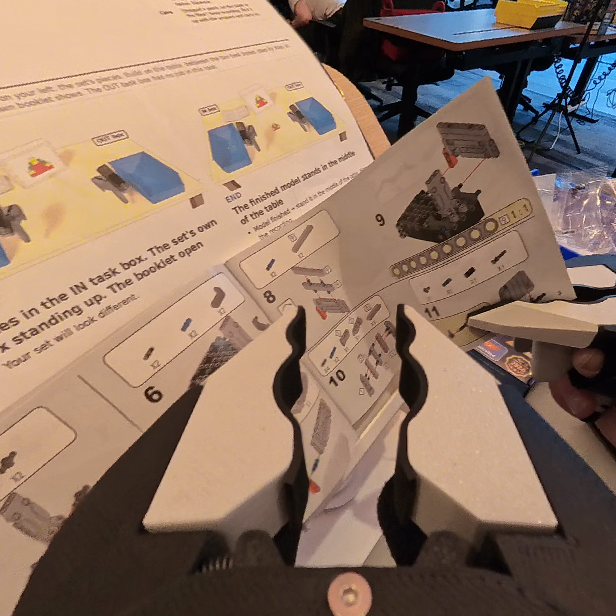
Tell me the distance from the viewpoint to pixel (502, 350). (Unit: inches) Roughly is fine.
I'd say 16 in.
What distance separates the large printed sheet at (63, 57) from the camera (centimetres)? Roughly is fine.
The depth is 21 cm.
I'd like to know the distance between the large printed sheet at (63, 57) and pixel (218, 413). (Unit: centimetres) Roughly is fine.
Around 21 cm.
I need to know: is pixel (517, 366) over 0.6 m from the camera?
no
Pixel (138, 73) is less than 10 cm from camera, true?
no
